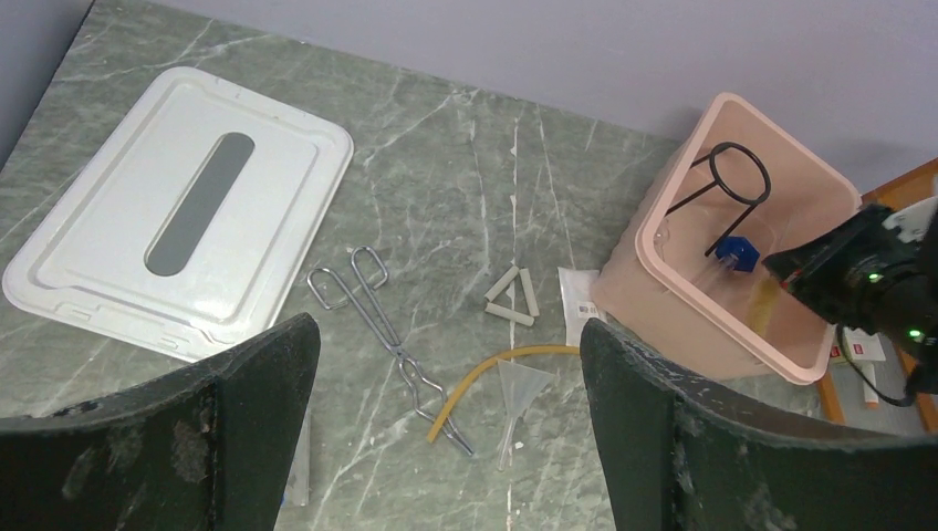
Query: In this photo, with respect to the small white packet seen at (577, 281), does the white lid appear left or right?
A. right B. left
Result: B.
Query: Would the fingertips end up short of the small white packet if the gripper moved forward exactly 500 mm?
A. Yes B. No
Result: B.
